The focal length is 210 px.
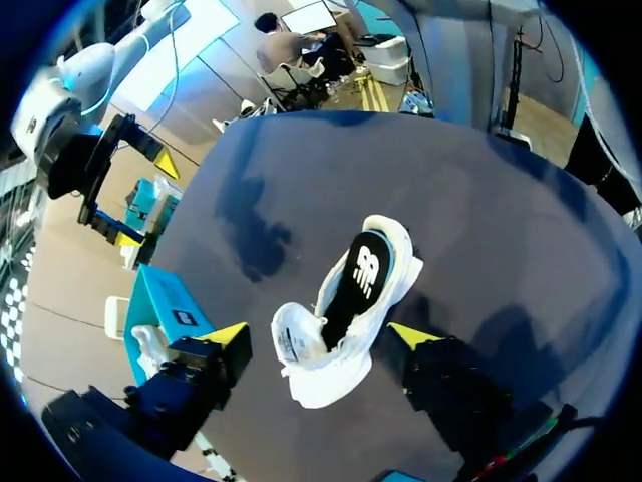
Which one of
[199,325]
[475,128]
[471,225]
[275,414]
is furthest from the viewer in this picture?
[475,128]

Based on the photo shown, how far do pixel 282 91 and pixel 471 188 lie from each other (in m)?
2.118

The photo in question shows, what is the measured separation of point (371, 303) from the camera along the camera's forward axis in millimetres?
242

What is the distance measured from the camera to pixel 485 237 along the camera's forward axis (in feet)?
0.839

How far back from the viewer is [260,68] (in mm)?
1397

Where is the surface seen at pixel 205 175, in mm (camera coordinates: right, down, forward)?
(-453, -280, 723)

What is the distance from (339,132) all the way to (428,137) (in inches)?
8.41

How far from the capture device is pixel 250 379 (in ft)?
1.147

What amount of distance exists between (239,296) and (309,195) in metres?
0.263

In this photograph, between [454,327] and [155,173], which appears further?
[155,173]

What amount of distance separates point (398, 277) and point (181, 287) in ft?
1.924

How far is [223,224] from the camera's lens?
1.765ft

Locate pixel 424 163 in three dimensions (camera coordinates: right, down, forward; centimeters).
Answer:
(19.7, -15.4, 34.0)

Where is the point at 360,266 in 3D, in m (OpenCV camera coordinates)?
(0.049, 0.024, 0.246)

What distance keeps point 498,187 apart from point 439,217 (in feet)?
0.446

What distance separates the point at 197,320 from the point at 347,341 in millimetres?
390

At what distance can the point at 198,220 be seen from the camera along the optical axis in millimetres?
621

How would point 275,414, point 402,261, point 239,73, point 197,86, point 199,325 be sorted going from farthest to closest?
point 239,73
point 197,86
point 199,325
point 275,414
point 402,261

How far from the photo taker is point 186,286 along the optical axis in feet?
1.768

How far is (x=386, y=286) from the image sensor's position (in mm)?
221

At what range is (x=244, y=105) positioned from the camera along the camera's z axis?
4.973 feet

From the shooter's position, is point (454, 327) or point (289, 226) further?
point (289, 226)

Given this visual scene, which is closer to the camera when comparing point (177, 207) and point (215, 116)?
point (177, 207)
